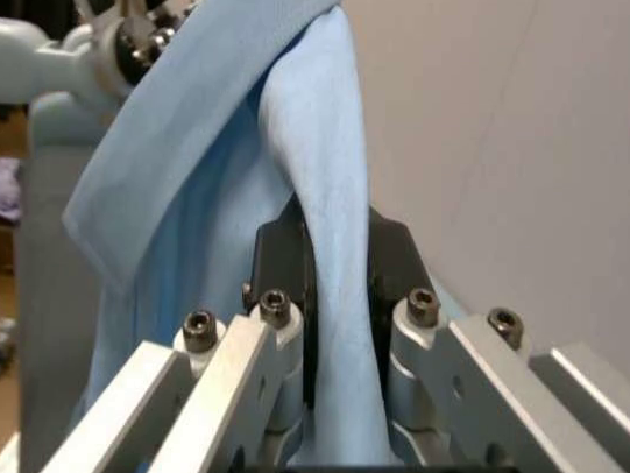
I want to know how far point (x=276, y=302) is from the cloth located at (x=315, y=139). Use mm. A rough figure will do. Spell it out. Forty-seven millimetres.
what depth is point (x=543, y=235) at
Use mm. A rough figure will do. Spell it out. Six hundred three millimetres.
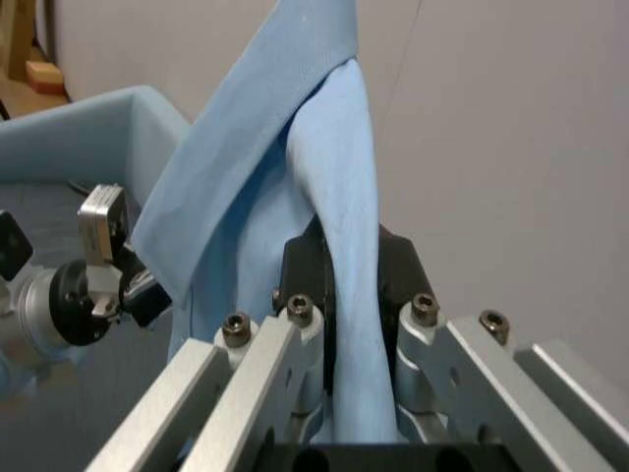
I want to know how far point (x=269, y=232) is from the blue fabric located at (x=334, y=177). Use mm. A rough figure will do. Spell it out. Forty-four millimetres.
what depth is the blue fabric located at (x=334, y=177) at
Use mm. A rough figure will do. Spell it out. One hundred twenty-two millimetres.
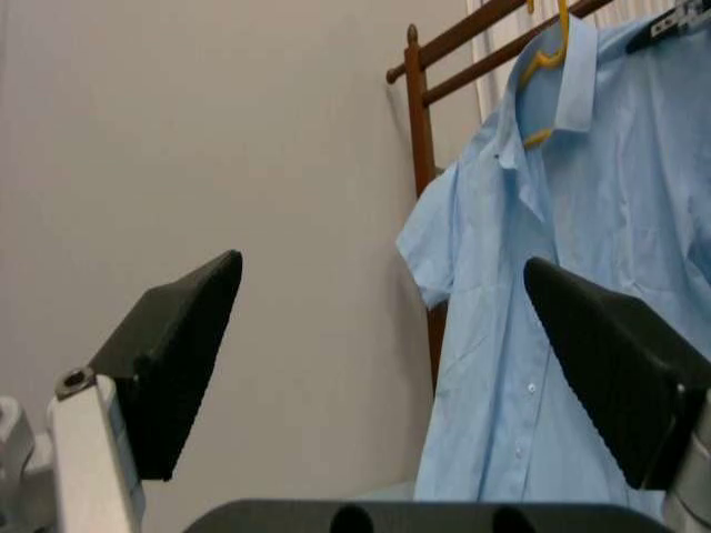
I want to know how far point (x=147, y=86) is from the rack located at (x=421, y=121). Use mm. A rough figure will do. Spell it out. Five hundred eighty-eight millimetres.
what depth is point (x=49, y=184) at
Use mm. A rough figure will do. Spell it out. Four hundred seventeen millimetres.
